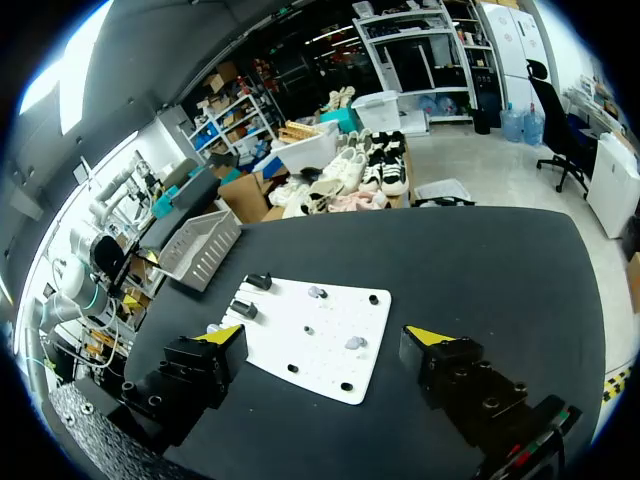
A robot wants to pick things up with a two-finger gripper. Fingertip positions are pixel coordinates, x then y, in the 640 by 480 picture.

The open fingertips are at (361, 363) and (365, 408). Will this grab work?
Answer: No

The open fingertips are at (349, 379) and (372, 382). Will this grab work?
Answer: No

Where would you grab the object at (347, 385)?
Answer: [[347, 399], [349, 374]]

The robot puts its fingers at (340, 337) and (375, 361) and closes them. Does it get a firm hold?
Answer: Yes

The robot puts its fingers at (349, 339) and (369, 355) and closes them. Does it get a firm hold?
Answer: Yes

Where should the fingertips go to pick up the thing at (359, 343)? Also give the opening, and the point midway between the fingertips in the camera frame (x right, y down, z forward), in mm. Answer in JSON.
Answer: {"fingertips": [[356, 333], [362, 361]], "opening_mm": 39, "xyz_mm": [42, 117, 236]}

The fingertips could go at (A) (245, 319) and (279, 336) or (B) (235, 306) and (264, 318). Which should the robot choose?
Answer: B

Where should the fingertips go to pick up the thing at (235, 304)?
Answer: [[246, 330], [249, 296]]

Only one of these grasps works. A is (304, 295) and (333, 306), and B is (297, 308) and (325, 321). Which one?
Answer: A

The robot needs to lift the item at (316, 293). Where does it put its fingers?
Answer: [[307, 306], [335, 288]]

